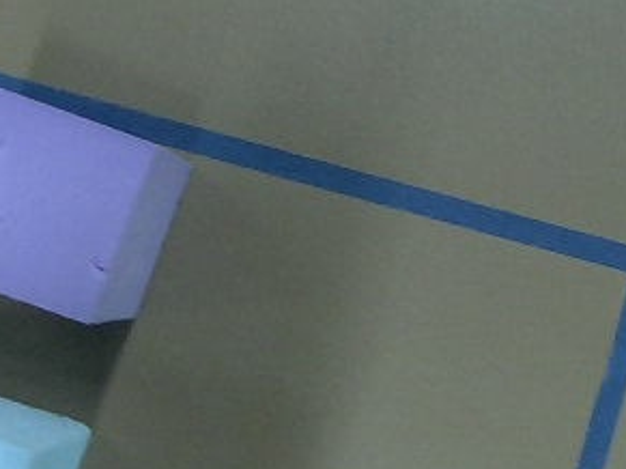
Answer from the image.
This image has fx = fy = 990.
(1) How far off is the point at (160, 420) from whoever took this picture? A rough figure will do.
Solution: around 36 centimeters
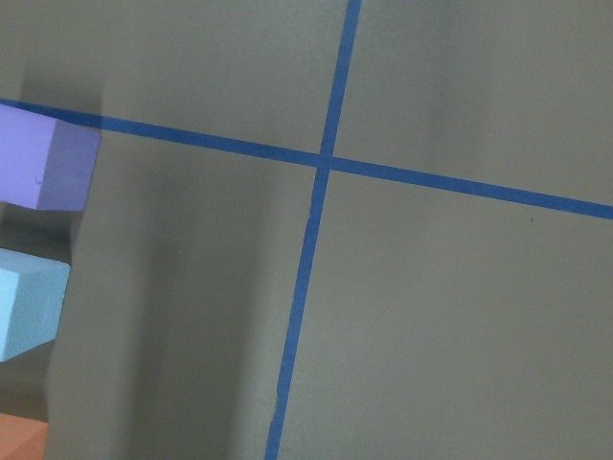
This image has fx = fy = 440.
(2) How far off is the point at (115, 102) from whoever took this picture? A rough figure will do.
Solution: around 34 centimeters
